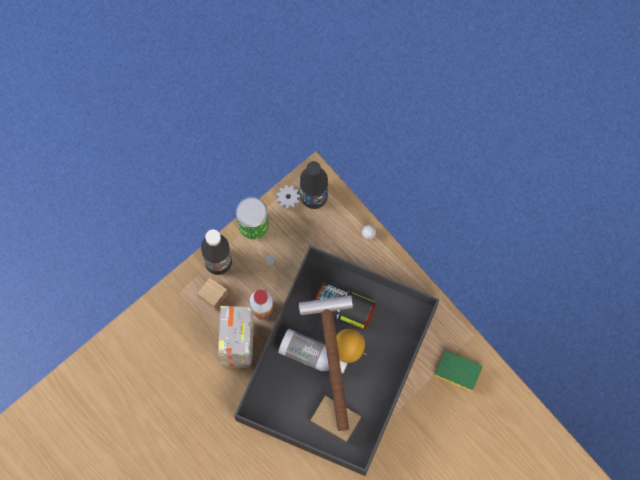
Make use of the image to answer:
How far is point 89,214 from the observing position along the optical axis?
5663 mm

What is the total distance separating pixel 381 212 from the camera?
566.4 centimetres

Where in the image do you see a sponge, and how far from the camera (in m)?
(458, 371), 4.598 m

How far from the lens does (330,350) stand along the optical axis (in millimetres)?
4512

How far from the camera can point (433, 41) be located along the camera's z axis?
577.3 centimetres

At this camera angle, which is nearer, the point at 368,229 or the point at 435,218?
the point at 368,229

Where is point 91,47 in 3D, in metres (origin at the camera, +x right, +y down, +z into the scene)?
(-0.611, -0.514, 5.770)

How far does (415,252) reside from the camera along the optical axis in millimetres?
5639

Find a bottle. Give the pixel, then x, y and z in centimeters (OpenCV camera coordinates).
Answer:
(306, 351), at (-2.9, 23.6, 457.5)

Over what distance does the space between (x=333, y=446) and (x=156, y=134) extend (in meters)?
1.416

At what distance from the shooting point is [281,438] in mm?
4557

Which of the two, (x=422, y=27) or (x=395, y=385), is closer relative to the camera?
(x=395, y=385)

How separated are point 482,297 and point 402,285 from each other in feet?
3.448

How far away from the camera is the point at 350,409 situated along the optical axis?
460.2 cm

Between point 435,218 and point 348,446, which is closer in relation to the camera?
point 348,446

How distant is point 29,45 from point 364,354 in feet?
5.341

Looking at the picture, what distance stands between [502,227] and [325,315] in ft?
4.132

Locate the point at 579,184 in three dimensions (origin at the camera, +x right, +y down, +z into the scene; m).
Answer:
(0.683, -0.146, 5.681)

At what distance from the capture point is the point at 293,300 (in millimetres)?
4657
